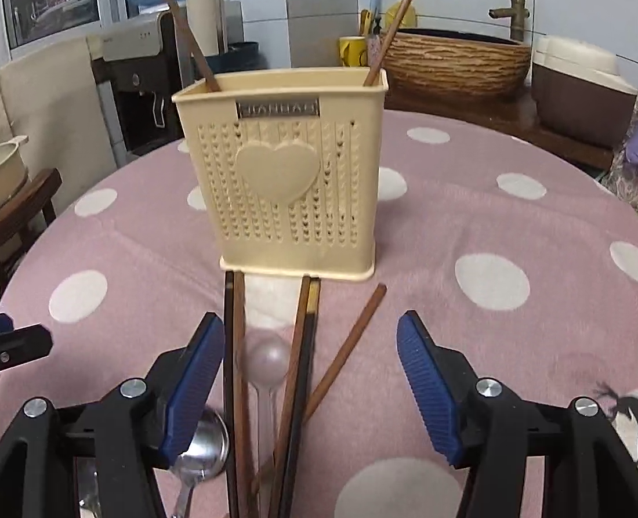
The surface at (x=64, y=68) and the surface at (x=413, y=243) are one hundred four centimetres apart.
The segment joining the surface at (x=591, y=252) and the surface at (x=218, y=438) has a length of thirty-seven centimetres.
The camera is separated from the surface at (x=413, y=243) by thirty-two centimetres.
The picture puts the surface at (x=439, y=358) at a depth of nine centimetres.
From the surface at (x=199, y=207) to the surface at (x=39, y=199) it is thirty-three centimetres.
